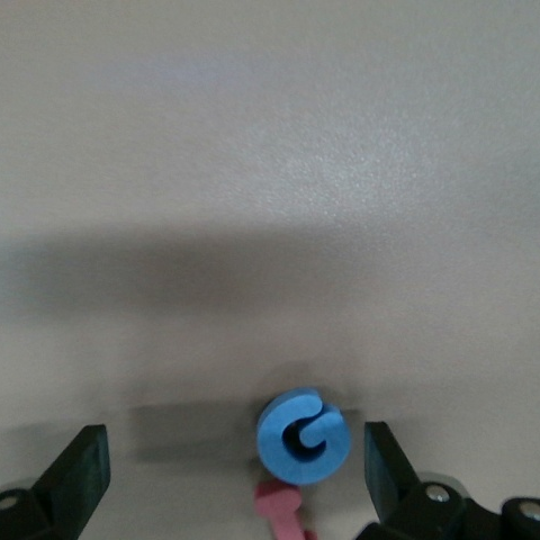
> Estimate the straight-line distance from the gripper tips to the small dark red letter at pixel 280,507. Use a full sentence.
Right now, the small dark red letter at pixel 280,507 is 3.1 centimetres from the gripper tips.
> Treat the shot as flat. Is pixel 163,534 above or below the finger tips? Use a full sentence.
Pixel 163,534 appears below the finger tips in the shot.
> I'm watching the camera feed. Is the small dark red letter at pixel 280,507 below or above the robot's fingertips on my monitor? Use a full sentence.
The small dark red letter at pixel 280,507 appears below the robot's fingertips in the photo.
